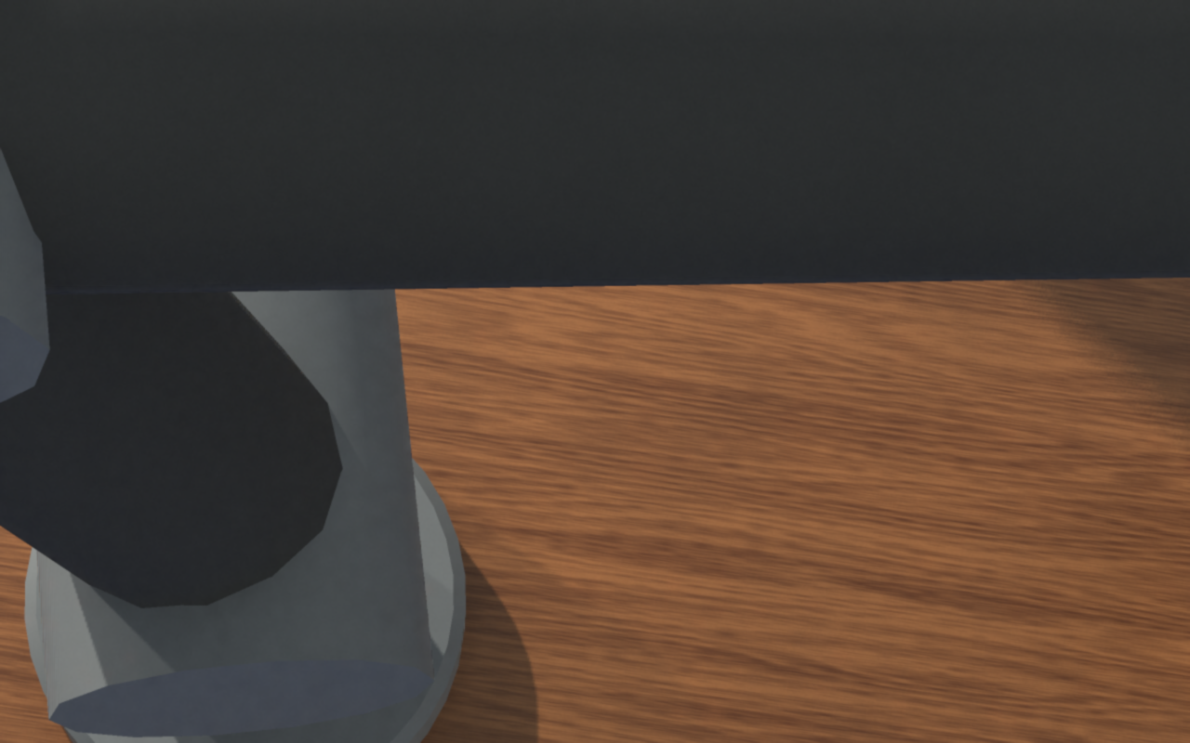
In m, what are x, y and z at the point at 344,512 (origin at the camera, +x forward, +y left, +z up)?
(0.986, 0.068, -0.038)

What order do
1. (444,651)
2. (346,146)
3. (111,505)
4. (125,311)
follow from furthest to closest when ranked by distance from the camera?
1. (444,651)
2. (111,505)
3. (125,311)
4. (346,146)

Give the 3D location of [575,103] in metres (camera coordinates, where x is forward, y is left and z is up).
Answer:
(0.679, 0.004, 0.050)

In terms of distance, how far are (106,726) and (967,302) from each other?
14.05 inches

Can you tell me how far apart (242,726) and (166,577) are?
0.452ft

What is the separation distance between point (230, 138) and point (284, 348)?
33.7 cm

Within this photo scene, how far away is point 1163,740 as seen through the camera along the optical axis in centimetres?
119.6

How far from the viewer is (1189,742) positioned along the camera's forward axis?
1197mm

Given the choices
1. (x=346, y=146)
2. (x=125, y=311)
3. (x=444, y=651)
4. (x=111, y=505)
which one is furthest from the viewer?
(x=444, y=651)

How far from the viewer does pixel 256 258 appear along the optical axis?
2.227 feet

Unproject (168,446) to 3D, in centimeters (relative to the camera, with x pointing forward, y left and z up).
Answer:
(84.7, 10.0, -1.8)

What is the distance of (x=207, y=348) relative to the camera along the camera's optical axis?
33.37 inches

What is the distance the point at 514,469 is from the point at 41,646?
0.170 m

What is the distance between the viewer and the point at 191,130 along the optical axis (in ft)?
2.148

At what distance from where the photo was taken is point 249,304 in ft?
3.250

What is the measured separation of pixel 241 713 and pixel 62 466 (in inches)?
9.19

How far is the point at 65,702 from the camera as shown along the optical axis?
988 millimetres

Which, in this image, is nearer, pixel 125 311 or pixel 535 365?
pixel 125 311

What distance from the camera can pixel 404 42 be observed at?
2.185 feet

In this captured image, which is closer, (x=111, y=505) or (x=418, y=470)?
(x=111, y=505)

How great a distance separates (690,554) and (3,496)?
0.410 meters

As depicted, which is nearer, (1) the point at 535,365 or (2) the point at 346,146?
(2) the point at 346,146

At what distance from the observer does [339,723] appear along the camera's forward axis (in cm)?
114.9
